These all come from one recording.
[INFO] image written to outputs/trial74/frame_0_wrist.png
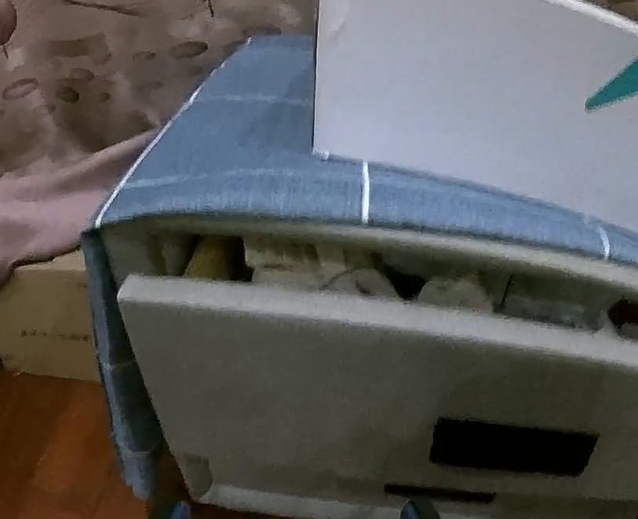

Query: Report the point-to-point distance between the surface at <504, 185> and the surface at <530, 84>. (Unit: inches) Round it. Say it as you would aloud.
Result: two inches
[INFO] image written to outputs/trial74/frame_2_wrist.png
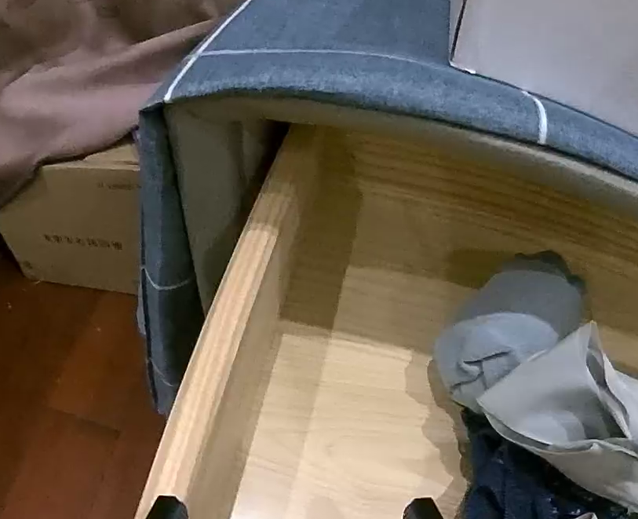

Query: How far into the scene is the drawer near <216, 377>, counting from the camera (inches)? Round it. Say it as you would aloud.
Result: six inches
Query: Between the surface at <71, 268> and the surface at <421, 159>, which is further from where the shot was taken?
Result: the surface at <71, 268>
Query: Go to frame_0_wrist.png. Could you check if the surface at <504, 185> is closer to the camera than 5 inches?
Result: no
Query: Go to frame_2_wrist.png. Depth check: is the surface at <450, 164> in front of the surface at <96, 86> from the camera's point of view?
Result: yes
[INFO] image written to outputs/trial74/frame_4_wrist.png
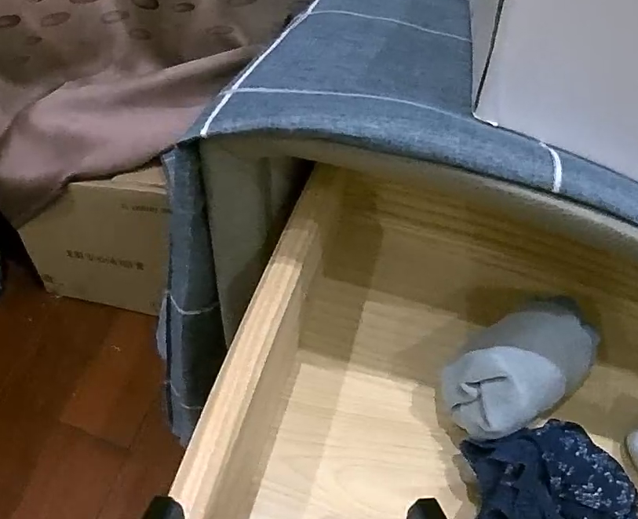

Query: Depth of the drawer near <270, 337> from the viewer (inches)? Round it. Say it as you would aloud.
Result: seven inches
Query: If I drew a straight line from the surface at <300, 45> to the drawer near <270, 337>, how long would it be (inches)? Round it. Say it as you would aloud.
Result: six inches
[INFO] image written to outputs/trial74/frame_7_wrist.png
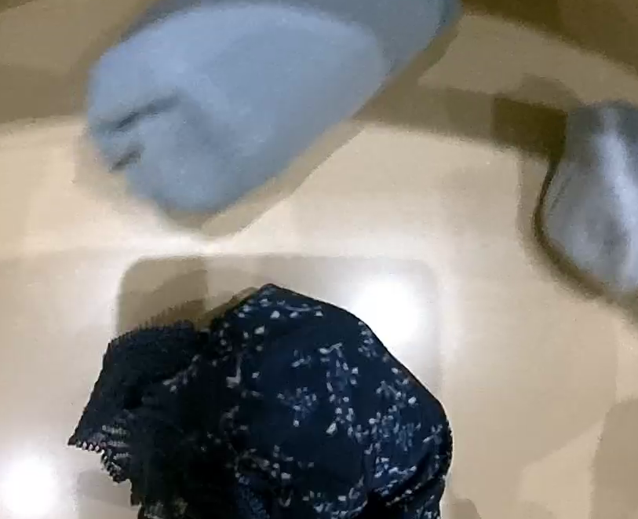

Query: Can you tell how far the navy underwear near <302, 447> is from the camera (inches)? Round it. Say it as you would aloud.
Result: three inches
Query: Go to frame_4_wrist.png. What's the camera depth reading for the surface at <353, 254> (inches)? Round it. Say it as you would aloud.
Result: twelve inches
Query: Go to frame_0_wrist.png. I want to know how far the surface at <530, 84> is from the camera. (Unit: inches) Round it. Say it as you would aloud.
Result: eight inches
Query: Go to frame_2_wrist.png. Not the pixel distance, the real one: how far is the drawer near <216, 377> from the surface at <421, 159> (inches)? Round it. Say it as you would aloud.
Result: eight inches
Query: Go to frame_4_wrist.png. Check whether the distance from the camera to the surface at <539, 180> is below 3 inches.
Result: no
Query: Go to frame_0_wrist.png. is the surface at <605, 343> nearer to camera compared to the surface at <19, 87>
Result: yes
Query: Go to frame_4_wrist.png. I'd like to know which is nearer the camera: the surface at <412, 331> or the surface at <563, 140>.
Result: the surface at <563, 140>
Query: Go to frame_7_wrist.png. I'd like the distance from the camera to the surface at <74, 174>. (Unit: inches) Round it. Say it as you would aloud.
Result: four inches
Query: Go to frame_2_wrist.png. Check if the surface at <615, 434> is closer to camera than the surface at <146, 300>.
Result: yes
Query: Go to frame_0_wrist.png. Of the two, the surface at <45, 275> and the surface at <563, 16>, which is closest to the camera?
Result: the surface at <563, 16>
